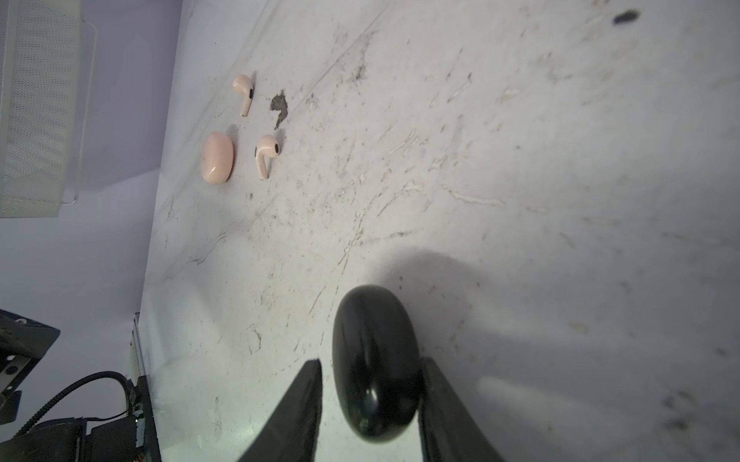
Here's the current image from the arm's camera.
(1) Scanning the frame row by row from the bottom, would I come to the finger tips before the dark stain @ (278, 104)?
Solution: yes
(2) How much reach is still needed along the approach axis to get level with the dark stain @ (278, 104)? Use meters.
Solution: 0.159 meters
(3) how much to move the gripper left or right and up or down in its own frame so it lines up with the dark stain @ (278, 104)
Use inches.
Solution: 2.8 inches to the left, then 3.0 inches up
